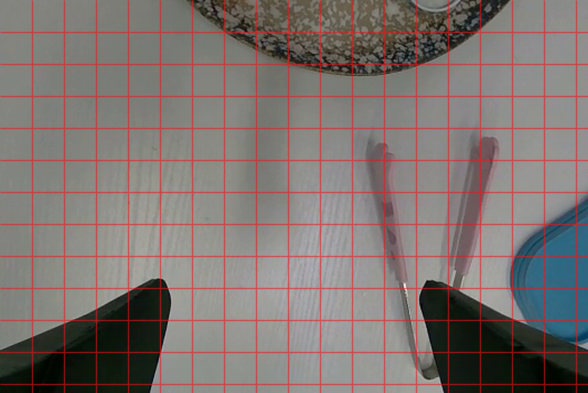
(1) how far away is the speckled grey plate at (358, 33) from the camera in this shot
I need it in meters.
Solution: Approximately 0.282 metres
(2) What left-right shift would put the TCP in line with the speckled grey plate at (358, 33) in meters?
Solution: Right: 0.036 metres
